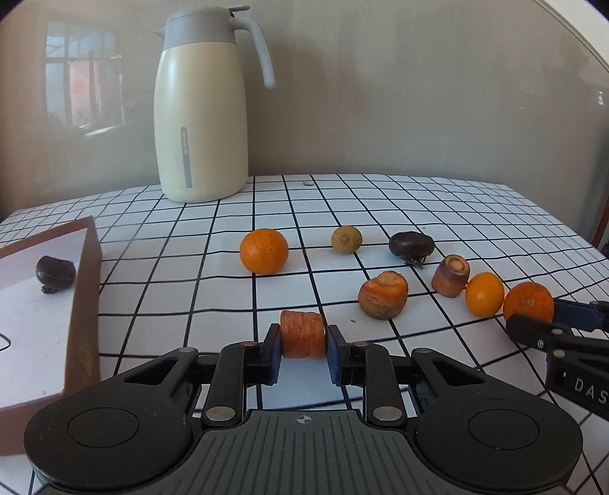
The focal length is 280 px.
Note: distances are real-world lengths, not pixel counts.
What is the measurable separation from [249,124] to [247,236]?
301 mm

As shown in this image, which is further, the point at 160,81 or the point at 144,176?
the point at 144,176

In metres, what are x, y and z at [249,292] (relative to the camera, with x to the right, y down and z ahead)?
(-0.043, 0.023, 0.221)

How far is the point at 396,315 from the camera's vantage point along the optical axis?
0.666 ft

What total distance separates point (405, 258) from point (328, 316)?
10.5 cm

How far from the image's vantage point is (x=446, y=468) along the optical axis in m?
0.040

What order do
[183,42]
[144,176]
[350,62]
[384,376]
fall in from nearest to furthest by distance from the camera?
[384,376] < [183,42] < [350,62] < [144,176]

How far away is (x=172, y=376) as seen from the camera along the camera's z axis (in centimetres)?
7.4

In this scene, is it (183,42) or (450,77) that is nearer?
(183,42)

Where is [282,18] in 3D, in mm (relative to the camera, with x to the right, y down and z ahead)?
(-36, -407, 342)

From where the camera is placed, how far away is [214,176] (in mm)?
351

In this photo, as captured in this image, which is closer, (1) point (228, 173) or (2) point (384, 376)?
(2) point (384, 376)

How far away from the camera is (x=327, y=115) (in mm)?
449

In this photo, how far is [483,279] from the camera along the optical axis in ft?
0.635

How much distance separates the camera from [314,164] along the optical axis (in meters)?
0.496

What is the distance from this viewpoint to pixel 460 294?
22.4cm

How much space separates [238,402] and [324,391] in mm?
97

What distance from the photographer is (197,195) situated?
1.163 feet

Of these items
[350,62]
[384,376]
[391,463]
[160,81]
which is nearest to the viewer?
[391,463]

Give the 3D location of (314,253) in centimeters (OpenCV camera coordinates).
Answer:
(1.0, -0.9, 27.0)

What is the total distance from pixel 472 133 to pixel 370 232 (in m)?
0.422

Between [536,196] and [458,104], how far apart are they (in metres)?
0.403

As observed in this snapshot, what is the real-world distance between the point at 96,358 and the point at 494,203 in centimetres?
59.4
